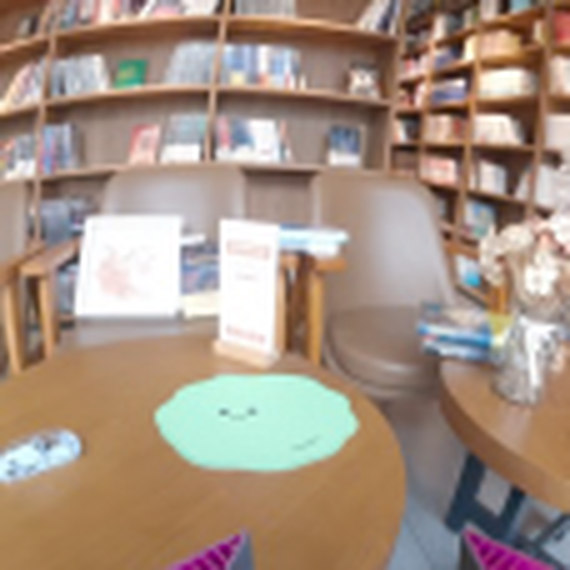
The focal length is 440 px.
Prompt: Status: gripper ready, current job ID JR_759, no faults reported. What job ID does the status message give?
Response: The job ID is JR_759.

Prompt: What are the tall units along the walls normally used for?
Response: They are used for storing and displaying books.

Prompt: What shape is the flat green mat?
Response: Roughly round with a wavy edge.

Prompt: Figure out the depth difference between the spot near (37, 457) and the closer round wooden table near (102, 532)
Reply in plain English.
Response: Something like 0.07 metres.

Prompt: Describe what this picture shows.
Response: A wooden table with a smiling green mat, a pale patterned object and a standing sign on it, in a room with brown chairs, a second table with a vase of flowers, and shelves full of books.

